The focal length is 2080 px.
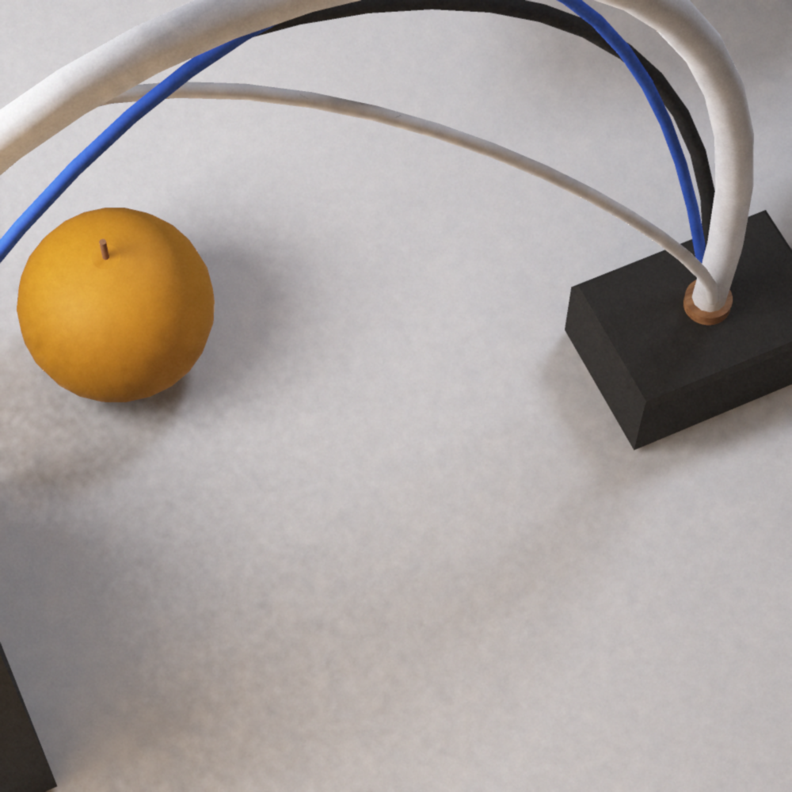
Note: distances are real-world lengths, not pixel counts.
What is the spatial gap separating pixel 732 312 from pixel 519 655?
0.152 m

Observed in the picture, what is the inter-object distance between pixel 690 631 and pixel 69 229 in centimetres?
27.1

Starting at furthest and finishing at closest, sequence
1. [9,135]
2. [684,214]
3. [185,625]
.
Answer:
[684,214]
[185,625]
[9,135]

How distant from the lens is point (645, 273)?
78.9cm

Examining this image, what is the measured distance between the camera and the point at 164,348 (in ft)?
2.487

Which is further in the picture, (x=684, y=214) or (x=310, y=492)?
(x=684, y=214)

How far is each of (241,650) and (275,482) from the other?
2.69 inches

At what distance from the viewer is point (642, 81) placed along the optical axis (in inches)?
26.06

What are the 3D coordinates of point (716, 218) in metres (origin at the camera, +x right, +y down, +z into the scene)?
(0.112, -0.062, 0.726)

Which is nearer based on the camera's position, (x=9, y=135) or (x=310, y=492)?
(x=9, y=135)

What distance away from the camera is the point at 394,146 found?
0.860 metres

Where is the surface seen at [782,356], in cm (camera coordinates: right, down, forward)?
(14.4, -1.5, 77.8)

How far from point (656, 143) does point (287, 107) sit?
154mm

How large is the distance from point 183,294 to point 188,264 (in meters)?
0.013

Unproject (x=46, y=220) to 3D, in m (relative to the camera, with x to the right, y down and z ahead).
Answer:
(-0.141, -0.071, 0.841)

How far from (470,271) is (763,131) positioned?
0.461 feet

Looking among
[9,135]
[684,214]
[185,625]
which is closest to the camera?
[9,135]

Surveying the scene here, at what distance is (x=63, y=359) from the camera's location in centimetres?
75.7

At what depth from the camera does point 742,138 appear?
2.216 ft

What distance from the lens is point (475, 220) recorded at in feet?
2.766

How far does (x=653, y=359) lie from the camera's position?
30.36 inches

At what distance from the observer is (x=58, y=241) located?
2.503 ft
